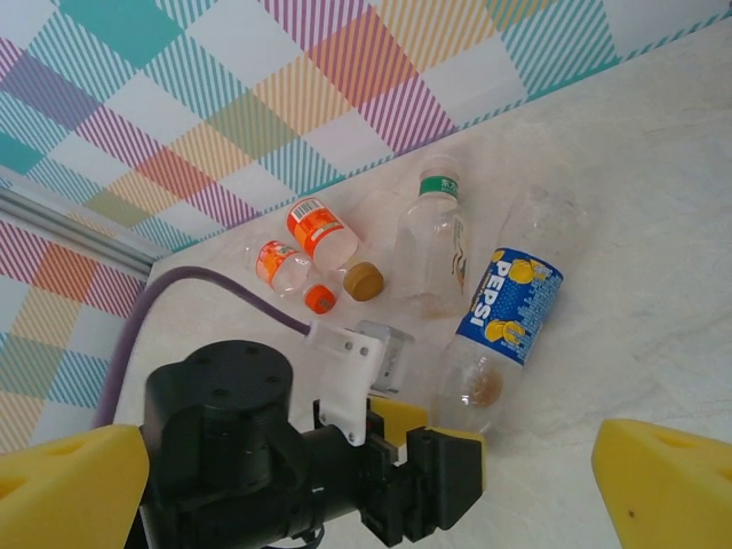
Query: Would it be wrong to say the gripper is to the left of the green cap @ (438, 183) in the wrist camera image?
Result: no
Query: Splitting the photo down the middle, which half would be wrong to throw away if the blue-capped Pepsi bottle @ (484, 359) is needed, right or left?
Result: right
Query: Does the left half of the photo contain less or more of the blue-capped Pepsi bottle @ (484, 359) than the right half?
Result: less
